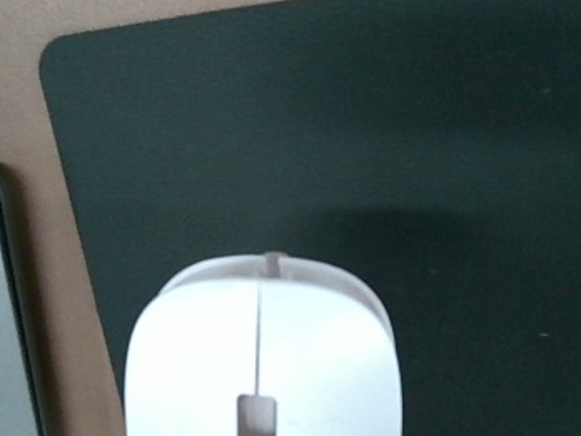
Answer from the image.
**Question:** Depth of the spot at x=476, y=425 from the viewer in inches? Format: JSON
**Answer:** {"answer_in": 8.0}

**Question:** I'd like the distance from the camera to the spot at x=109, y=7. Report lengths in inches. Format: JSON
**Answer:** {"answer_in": 7.3}

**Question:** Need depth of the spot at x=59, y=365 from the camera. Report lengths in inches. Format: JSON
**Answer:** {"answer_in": 8.6}

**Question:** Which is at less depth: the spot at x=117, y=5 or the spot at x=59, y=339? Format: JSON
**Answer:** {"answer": "spot at x=117, y=5"}

